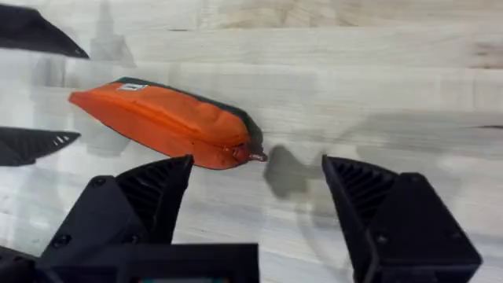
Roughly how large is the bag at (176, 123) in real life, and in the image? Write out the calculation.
Real size ≈ 22.0 cm
Edge pixels: (83, 92), (261, 151)
Size in pixels = √((261 − 83)² + (151 − 92)²) = 188 px
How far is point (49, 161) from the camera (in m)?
0.478
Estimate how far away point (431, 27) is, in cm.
31.0
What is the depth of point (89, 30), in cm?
45.4
